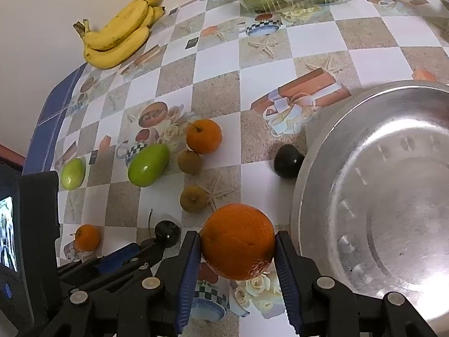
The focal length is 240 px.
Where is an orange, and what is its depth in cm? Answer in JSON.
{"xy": [236, 235], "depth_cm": 10.6}
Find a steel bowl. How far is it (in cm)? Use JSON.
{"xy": [414, 197], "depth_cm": 16.3}
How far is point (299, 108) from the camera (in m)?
0.231
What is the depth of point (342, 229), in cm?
18.0
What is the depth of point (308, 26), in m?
0.259
